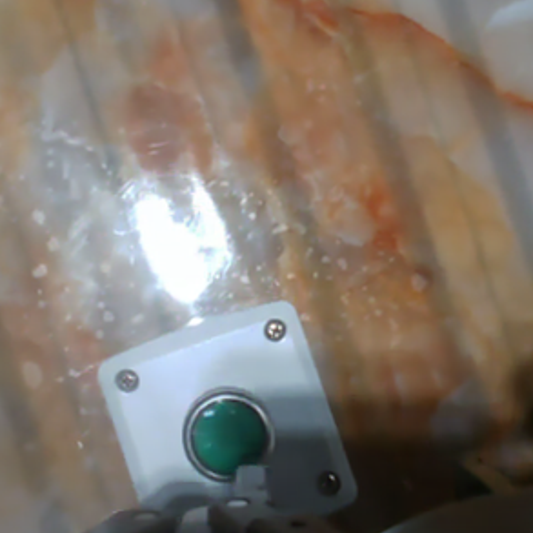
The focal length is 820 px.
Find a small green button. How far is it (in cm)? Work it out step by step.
Position in the image: (230, 428)
Edges: (193, 454), (262, 418)
Apparent size = √((262 - 193)² + (454 - 418)²) = 78 px
Actual size ≈ 2.5 cm
Distance from the camera = focal length · actual size / apparent size = 820 · 2.5 / 78 = 26.3 cm
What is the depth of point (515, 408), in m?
0.347
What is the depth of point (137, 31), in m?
0.350
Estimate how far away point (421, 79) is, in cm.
35.1
